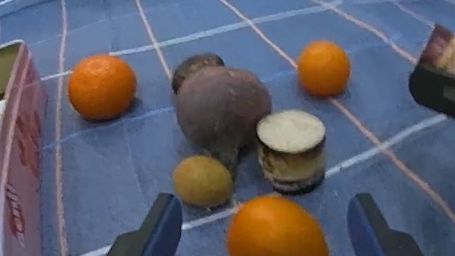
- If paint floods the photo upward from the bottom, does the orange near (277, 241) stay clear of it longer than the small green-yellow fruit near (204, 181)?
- no
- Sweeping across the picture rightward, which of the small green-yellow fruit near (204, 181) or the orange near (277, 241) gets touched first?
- the small green-yellow fruit
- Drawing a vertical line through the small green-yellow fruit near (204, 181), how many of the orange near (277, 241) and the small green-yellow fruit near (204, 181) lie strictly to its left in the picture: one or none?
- none
